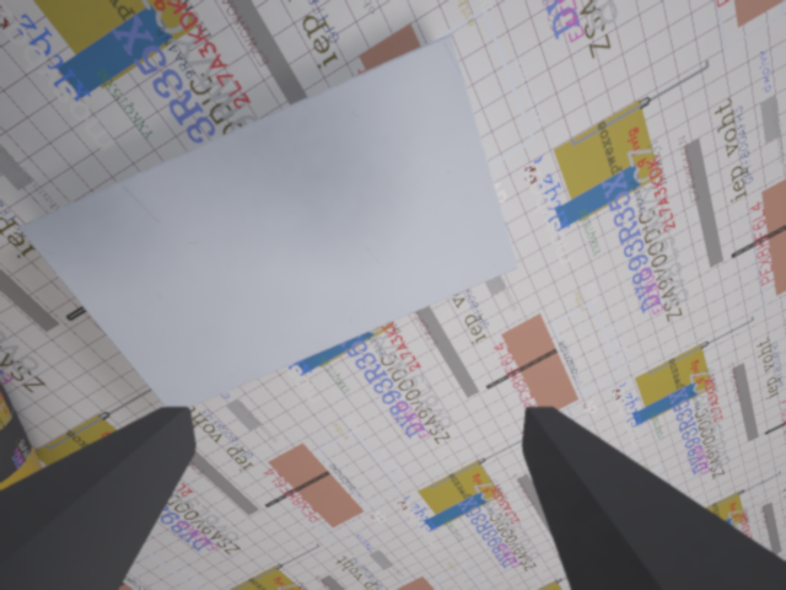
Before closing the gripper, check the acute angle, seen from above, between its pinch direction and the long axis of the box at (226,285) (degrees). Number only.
21
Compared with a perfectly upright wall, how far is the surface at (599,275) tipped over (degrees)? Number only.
90
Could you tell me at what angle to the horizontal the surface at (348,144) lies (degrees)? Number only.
0
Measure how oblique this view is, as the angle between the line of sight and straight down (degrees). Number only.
25
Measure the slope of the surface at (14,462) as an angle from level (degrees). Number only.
82
